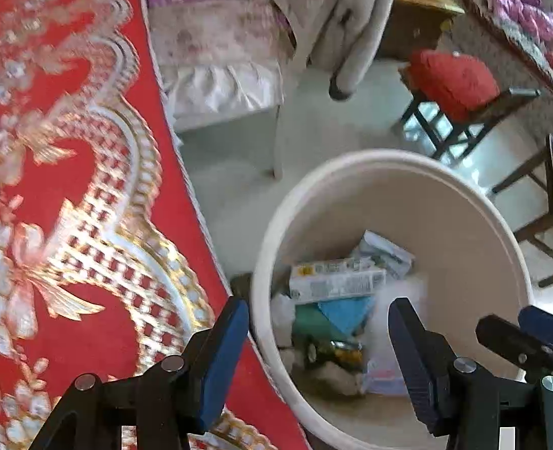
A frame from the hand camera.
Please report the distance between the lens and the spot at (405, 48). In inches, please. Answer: Roughly 54.1 inches
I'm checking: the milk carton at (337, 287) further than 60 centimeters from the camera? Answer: No
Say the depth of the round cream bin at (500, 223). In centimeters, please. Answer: Roughly 25.4 centimeters
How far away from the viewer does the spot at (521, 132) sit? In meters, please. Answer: Roughly 1.477 meters
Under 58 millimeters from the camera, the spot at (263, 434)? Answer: No
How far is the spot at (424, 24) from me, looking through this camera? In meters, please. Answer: Roughly 1.207 meters
